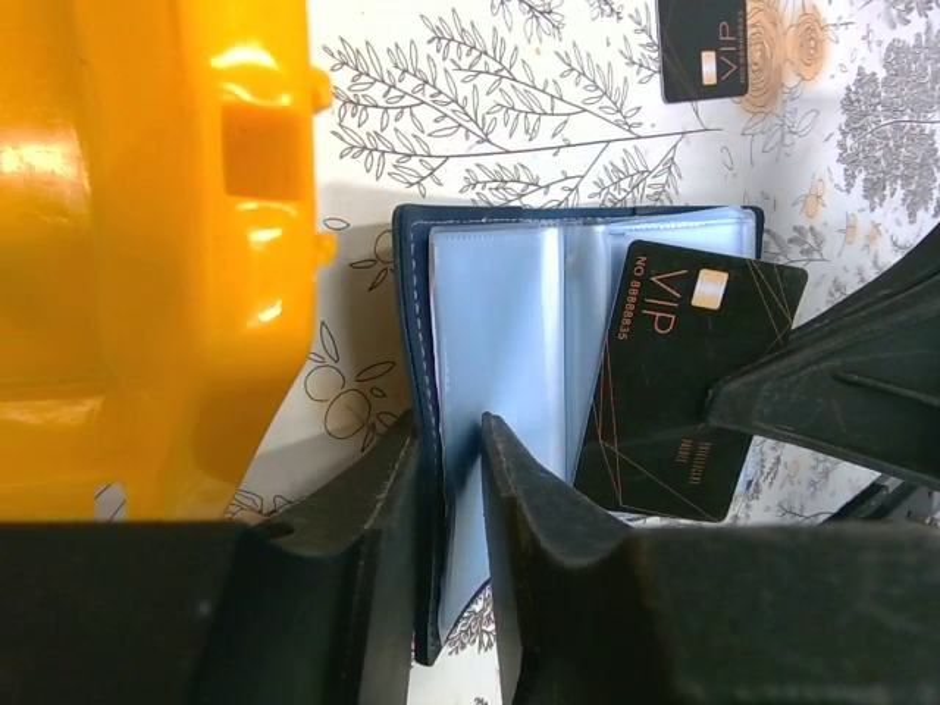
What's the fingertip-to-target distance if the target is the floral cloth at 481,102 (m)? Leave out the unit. 0.085
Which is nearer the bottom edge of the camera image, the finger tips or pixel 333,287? The finger tips.
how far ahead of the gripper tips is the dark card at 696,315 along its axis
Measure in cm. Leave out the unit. 3.5
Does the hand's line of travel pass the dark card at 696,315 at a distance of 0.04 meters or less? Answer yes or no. No.
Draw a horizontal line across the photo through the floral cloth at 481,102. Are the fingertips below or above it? Below.
